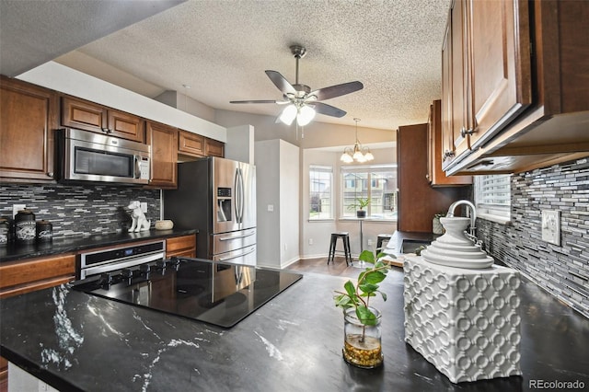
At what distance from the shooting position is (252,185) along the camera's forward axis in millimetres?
3936

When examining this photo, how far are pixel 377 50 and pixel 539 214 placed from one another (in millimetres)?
1702

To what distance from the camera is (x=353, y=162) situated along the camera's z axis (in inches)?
226

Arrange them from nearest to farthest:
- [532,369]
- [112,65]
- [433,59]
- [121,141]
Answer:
1. [532,369]
2. [433,59]
3. [121,141]
4. [112,65]

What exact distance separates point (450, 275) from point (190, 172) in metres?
3.31

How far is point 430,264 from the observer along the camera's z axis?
58 centimetres

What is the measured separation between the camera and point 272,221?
15.5 ft

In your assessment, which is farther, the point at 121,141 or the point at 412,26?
the point at 121,141

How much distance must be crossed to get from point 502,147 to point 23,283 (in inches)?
107

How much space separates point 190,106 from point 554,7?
14.7 ft

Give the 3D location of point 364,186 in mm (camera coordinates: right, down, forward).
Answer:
(1544, -212, 5785)

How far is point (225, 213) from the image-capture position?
3.42 metres

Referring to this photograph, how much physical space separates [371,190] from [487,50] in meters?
5.25

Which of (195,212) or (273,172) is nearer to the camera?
(195,212)

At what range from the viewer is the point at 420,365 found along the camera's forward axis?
58cm

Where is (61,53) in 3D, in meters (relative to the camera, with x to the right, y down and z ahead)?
(-1.43, -0.87, 1.62)

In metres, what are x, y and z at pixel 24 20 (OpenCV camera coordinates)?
(-1.34, -0.87, 1.31)

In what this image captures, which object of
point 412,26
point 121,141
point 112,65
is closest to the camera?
point 412,26

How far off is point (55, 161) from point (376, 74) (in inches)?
117

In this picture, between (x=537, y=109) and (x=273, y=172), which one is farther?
(x=273, y=172)

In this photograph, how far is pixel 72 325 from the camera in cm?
80

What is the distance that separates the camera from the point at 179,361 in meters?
0.61

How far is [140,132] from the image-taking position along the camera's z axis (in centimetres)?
294
